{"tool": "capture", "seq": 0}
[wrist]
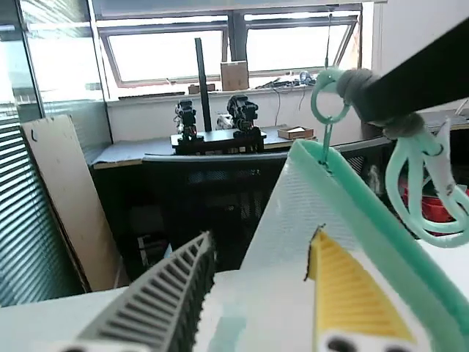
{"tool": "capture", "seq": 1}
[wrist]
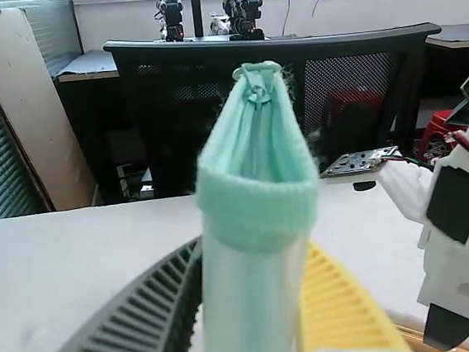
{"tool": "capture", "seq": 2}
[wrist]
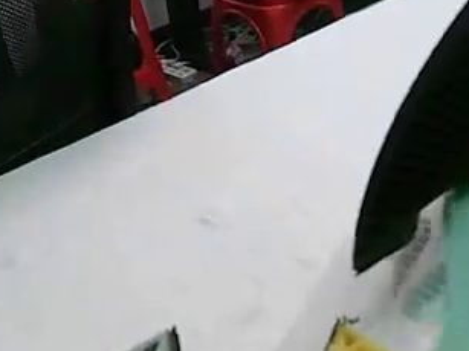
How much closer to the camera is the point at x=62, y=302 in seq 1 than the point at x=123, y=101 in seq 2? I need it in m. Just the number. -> 0.44
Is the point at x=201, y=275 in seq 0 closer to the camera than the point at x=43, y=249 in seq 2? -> yes
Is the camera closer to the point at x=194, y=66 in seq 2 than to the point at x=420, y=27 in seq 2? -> no
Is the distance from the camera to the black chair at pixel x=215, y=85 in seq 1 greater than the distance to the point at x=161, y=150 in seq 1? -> no
